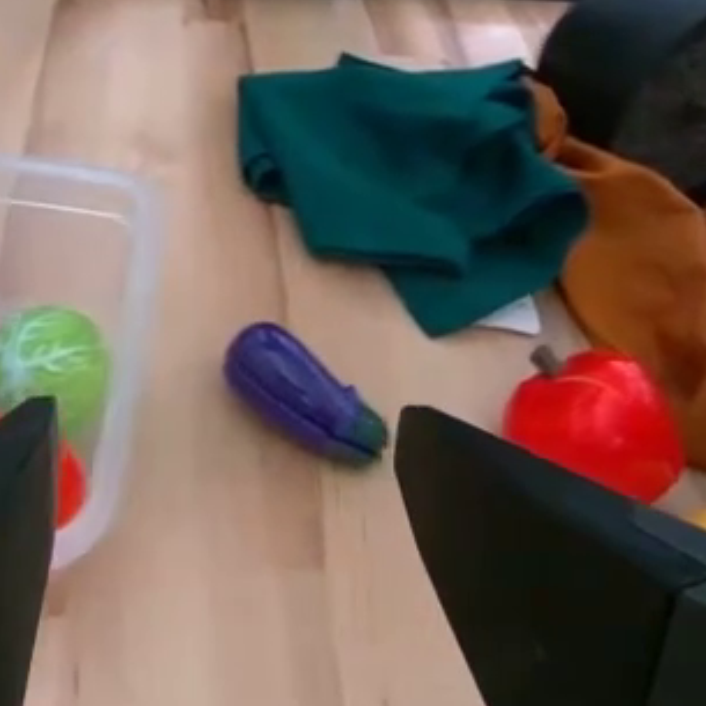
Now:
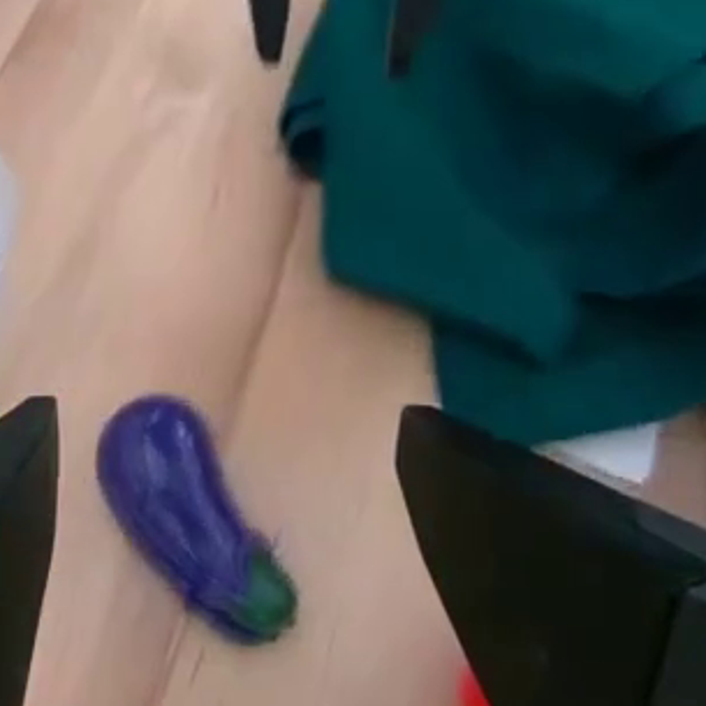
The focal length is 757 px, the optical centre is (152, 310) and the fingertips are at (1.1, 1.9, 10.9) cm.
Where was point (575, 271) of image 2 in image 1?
[457, 224]
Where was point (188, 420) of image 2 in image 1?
[283, 333]
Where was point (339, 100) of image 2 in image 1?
[284, 150]
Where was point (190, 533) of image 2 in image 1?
[314, 396]
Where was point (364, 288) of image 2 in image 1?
[335, 257]
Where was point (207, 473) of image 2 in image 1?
[311, 358]
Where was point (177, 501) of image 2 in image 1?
[297, 380]
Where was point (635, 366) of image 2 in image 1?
[509, 267]
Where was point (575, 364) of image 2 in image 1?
[478, 272]
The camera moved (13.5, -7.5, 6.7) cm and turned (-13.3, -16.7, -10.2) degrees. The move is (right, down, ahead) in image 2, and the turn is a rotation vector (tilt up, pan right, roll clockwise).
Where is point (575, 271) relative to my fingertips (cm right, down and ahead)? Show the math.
Same point in image 1: (457, 224)
Lens distortion: small
Corrected for the turn = (457, 224) rotated by (13.3, 16.7, 10.2) degrees = (816, 96)
Shift in x = 816 - 575 = 241 px
Pixels from centre = 816 - 152 = 664 px
Depth = (focal length * move right - pixels from centre * move ahead) / shift = (757 * 13.5 - 664 * 6.7) / 241 = (10219.5 - 4448.8) / 241 = 5770.7 / 241 = 23.9 cm
Right of the camera = (x - centre x) * depth / focal length = (575 - 152) * 23.9 / 757 = 13.4 cm
Down from the camera = (y - centre y) * depth / focal length = (271 - 310) * 23.9 / 757 = -1.2 cm
From the fingertips = (right, down, depth) - fingertips = (13.4, -1.2, 23.9) - (1.1, 1.9, 10.9) = (12.3, -3.1, 13.0) cm
Between the fingers? no
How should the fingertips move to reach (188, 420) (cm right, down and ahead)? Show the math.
Same point in image 1: (283, 333)
Lens distortion: small
Corrected for the turn = (283, 333) rotated by (13.3, 16.7, 10.2) degrees = (544, 195)
Shift in x = 544 - 188 = 356 px
Pixels from centre = 544 - 152 = 392 px
Depth = (focal length * move right - pixels from centre * move ahead) / shift = (757 * 13.5 - 392 * 6.7) / 356 = (10219.5 - 2626.4) / 356 = 7593.1 / 356 = 21.3 cm
Right of the camera = (x - centre x) * depth / focal length = (188 - 152) * 21.3 / 757 = 1.0 cm
Down from the camera = (y - centre y) * depth / focal length = (420 - 310) * 21.3 / 757 = 3.1 cm
From the fingertips = (right, down, depth) - fingertips = (1.0, 3.1, 21.3) - (1.1, 1.9, 10.9) = (-0.1, 1.2, 10.4) cm
Between the fingers? no
